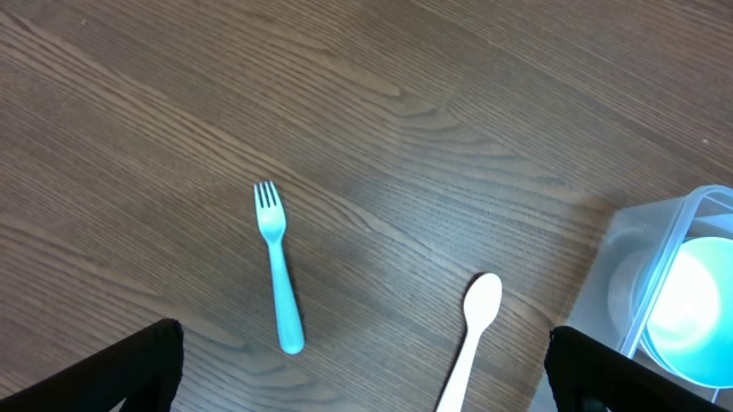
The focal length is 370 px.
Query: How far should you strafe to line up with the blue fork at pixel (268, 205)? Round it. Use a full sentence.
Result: To line the gripper up with the blue fork at pixel (268, 205), it needs to move 9 cm left.
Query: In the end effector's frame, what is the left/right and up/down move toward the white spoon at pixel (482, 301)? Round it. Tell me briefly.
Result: Move 11 cm right and 16 cm down.
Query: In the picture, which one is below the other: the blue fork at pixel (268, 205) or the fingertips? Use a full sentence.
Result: The fingertips appear below the blue fork at pixel (268, 205) in the picture.
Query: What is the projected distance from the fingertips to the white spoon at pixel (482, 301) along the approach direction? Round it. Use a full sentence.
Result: In the pointing direction, the distance still to close between the jaws and the white spoon at pixel (482, 301) is 20 cm.
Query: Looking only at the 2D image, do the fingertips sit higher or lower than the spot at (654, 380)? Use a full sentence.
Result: In the 2D image, the fingertips appear higher than the spot at (654, 380).
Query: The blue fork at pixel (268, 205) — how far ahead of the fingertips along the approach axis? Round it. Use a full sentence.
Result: In the gripper's forward direction, the gap from the tips to the blue fork at pixel (268, 205) measures 24 cm.
